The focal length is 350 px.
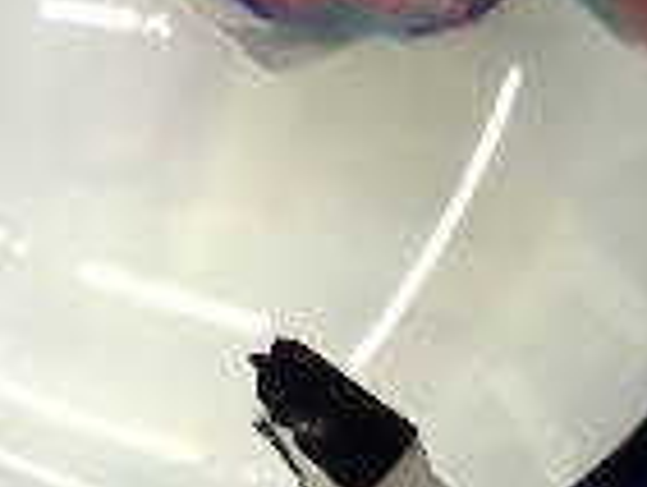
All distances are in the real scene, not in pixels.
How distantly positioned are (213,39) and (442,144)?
7.2 centimetres

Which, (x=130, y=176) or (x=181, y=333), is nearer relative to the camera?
(x=130, y=176)

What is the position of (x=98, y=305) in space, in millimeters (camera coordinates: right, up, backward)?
(-73, -23, -98)

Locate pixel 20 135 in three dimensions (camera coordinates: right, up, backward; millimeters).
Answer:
(-86, 33, -72)

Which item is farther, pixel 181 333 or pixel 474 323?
pixel 474 323

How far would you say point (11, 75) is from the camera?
0.065 m

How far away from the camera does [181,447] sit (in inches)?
5.21

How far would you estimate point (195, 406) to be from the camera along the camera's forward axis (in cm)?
12.3

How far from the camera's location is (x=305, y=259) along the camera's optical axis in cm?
10.8

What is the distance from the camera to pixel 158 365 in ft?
0.369

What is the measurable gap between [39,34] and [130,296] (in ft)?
0.289

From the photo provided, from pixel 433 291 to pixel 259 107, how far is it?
0.270 ft

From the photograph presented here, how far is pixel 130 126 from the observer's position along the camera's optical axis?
8.1cm

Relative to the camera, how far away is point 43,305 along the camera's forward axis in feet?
0.307

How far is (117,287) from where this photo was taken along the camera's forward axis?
98 millimetres

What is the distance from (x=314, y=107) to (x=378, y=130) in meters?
0.019

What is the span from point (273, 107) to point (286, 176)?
0.019 metres

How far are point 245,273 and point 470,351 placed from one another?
0.314ft

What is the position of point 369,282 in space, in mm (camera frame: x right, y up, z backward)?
(15, -12, -116)

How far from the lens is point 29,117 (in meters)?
0.071

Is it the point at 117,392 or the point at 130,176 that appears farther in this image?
the point at 117,392
